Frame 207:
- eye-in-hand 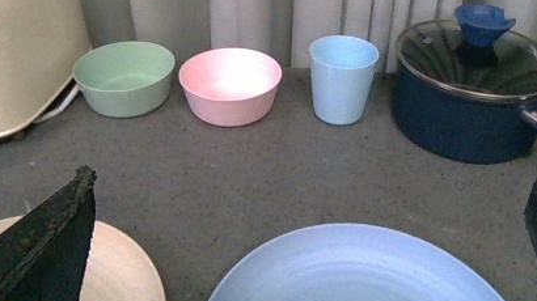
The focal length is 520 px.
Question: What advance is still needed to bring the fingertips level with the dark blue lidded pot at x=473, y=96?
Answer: approximately 33.6 cm

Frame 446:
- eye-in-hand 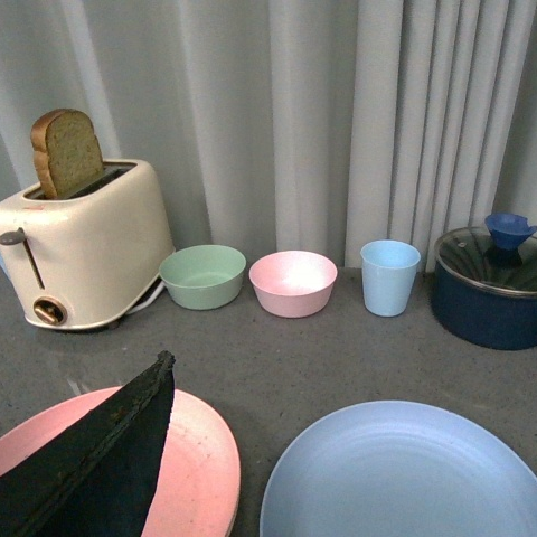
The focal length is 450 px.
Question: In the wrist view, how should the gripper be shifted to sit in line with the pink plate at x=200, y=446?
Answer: 11.1 cm left, 25.5 cm down

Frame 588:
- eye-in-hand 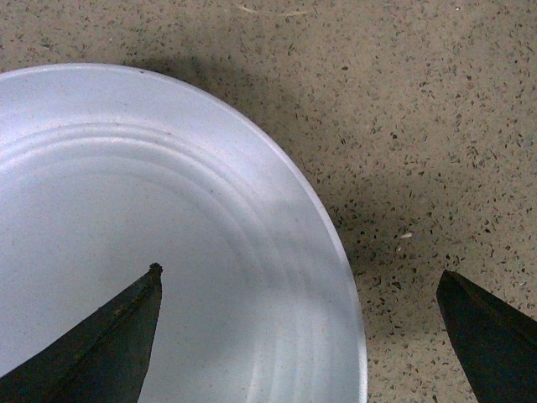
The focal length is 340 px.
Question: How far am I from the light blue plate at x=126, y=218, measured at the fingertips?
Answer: approximately 8.1 cm

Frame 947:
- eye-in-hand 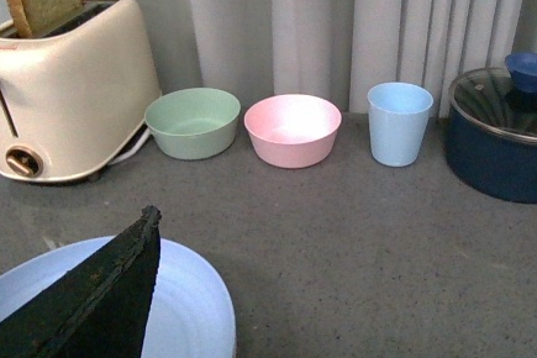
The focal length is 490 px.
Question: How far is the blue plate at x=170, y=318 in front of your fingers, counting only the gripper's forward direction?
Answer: approximately 17.7 cm

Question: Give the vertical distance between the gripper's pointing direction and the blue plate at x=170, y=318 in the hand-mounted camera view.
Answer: 25.6 cm down

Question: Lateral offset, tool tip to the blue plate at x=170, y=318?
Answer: 12.4 cm left

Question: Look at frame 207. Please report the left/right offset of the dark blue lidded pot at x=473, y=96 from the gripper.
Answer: 18.7 cm right

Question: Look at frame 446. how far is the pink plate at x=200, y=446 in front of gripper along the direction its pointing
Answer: approximately 18.3 cm

